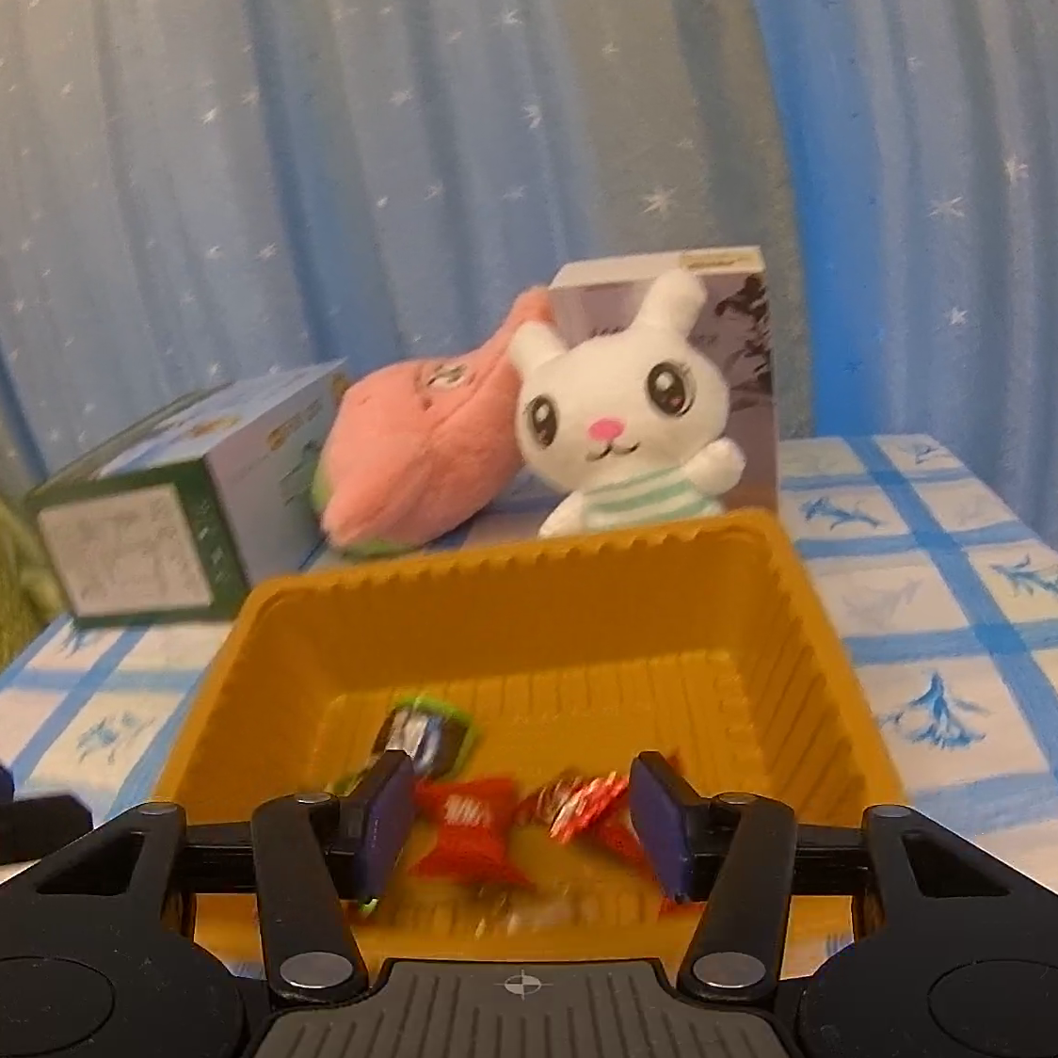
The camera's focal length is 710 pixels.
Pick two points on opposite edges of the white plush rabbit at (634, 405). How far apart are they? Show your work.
True size ≈ 12.2 cm
Edges: (517, 433), (726, 384)
Size in pixels = √((726 - 517)² + (433 - 384)²) = 215 px
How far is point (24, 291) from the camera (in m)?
0.910
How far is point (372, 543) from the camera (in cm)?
45.7
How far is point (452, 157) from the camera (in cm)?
61.0
